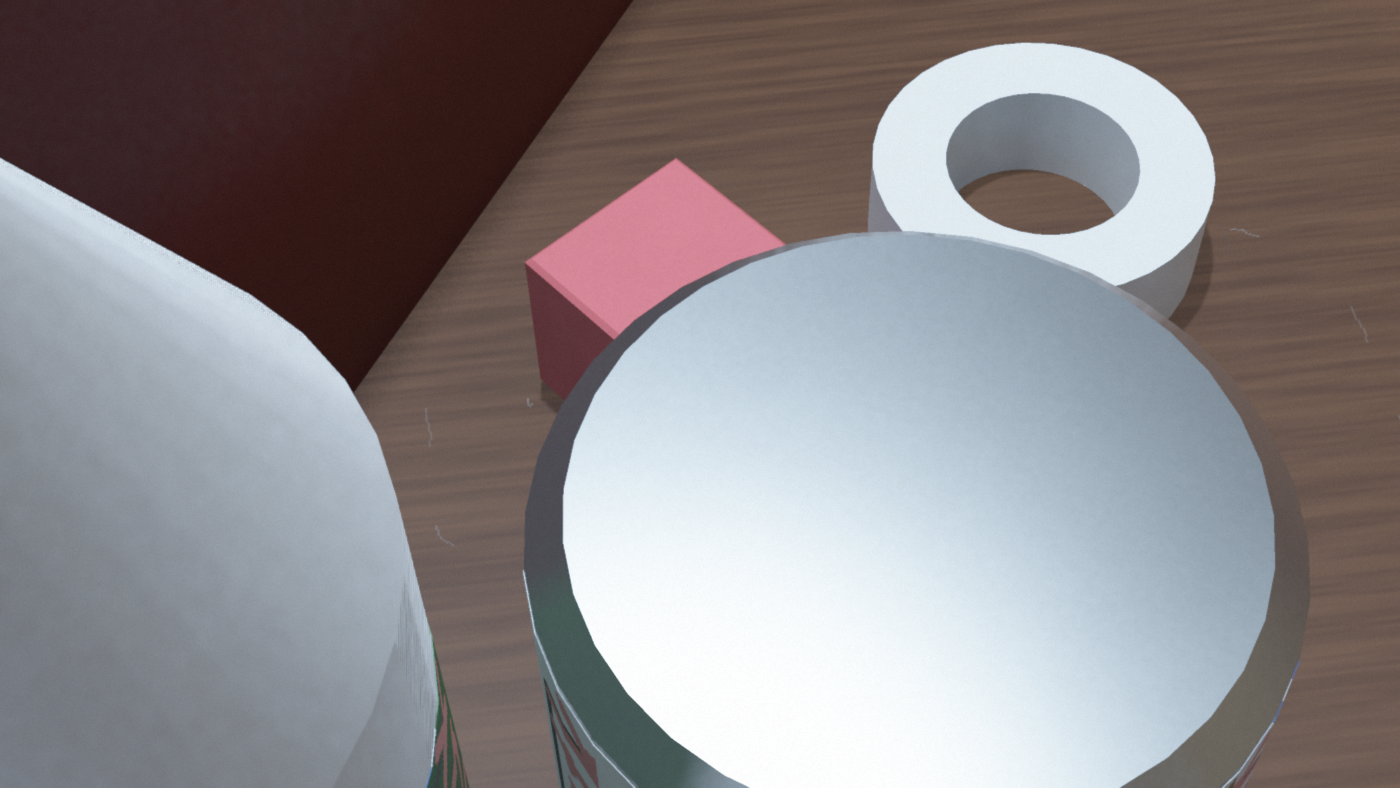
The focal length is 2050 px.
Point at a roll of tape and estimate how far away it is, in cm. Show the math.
Location: (1059, 134)
Edges: (885, 113), (1209, 208)
Size in pixels = √((1209 − 885)² + (208 − 113)²) = 338 px
True size ≈ 5.6 cm
Distance from the camera = focal length × true size ÷ size in pixels = 2050 × 5.6 ÷ 338 = 34.0 cm
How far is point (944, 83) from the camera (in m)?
0.351
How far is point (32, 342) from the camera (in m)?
0.120
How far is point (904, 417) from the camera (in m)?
0.197
